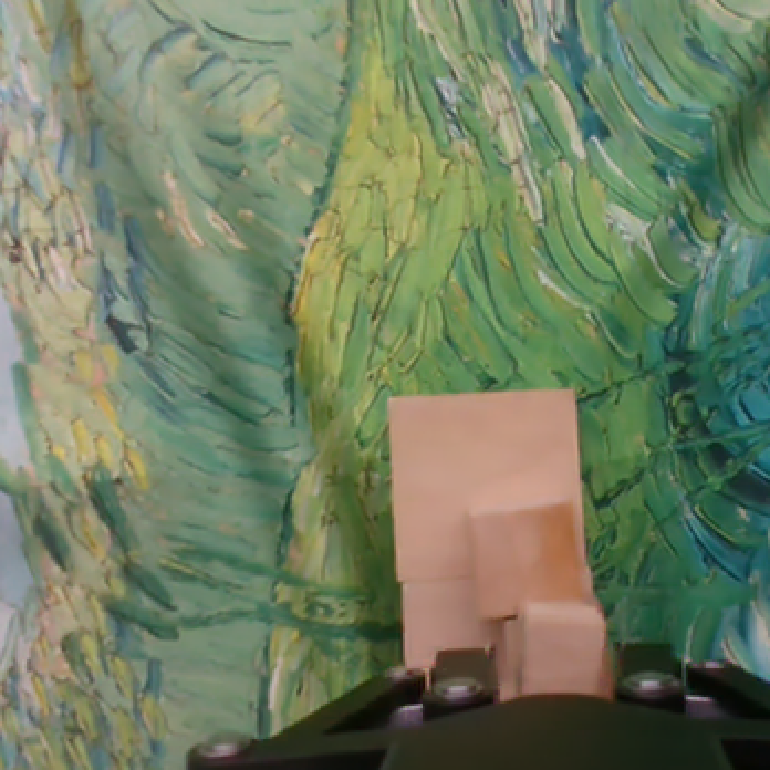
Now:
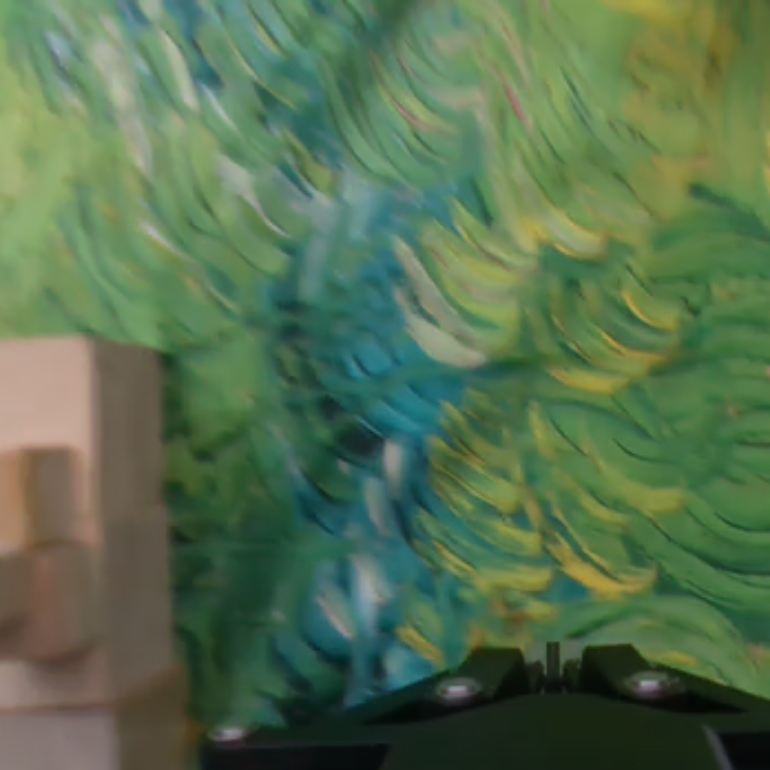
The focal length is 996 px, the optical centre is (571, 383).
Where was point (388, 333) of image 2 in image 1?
out of view
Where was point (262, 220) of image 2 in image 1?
[655, 269]
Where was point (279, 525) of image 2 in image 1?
[678, 570]
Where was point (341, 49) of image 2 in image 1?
[735, 102]
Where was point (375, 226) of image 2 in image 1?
[756, 275]
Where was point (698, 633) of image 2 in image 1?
out of view
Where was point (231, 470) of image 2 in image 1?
[629, 516]
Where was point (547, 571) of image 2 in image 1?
out of view
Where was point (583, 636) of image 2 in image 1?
out of view
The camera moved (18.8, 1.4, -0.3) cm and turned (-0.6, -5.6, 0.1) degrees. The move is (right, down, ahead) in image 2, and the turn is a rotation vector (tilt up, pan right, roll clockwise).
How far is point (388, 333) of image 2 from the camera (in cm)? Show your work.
Same point in image 1: out of view, so can't triangulate
Depth by eye: about 38.5 cm
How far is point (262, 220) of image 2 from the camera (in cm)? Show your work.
Same point in image 1: (655, 269)
Lens distortion: small
Without the rotation = (655, 269) rotated by (0.6, 5.6, -0.1) degrees = (754, 257)
Parallax in x = 754 - 262 = 492 px
Pixels from centre = 754 - 571 = 183 px
Depth = (focal length * move right - pixels from centre * move ahead) / parallax = (996 * 18.8 - 183 * (-0.3)) / 492 = (18724.8 - (-54.9)) / 492 = 18779.7 / 492 = 38.2 cm
